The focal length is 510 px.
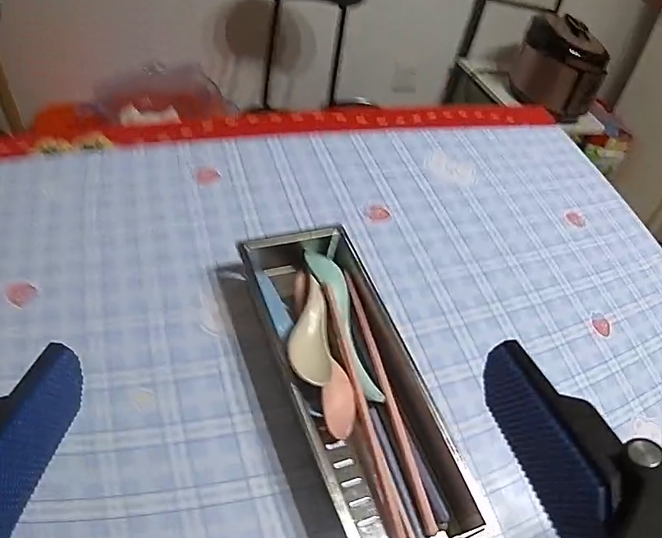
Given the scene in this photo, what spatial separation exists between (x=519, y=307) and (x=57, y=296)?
423 millimetres

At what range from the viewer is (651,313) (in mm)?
502

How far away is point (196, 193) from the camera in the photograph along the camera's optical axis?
1.597 feet

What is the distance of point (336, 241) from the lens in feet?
1.453

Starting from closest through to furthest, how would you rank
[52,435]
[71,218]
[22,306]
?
1. [52,435]
2. [22,306]
3. [71,218]

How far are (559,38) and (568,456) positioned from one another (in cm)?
141.6

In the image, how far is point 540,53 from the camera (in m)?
1.233

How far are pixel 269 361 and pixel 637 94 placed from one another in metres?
1.934

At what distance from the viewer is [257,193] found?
1.652 feet

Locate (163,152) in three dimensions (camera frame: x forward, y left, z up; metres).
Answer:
(0.516, 0.180, 0.125)

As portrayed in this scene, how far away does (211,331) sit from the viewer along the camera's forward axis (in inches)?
15.61

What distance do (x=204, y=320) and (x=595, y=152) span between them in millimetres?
1677

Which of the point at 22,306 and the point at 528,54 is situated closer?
the point at 22,306

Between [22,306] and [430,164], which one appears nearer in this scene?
[22,306]

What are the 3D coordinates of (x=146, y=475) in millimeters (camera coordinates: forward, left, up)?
(312, 122, -146)

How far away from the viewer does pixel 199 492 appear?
1.029 feet

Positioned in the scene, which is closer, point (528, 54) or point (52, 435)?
point (52, 435)

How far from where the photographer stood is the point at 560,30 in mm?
1196

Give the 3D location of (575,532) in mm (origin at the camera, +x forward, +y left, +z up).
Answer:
(74, -44, -48)

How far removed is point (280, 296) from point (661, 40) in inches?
73.65

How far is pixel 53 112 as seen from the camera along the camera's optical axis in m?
1.109

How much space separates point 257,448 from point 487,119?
558 mm

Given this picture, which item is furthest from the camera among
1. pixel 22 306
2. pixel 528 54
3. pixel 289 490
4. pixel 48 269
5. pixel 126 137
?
pixel 528 54
